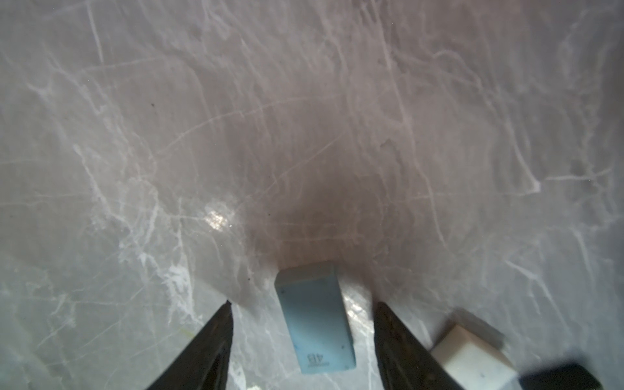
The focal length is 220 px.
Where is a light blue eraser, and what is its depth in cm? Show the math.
Pixel: (316, 317)
Edge pixels: (303, 265), (326, 372)
Size in pixels = sqrt((326 - 303)^2 + (372 - 265)^2) = 109 px
Physical size ≈ 4.6 cm
Distance = focal length * physical size / size in pixels = 220 * 4.6 / 109 = 9.3 cm
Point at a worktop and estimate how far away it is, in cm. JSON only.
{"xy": [304, 135], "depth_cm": 8.3}
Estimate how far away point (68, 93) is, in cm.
8.8
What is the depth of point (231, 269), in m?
0.100
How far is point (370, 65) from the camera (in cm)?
7.5
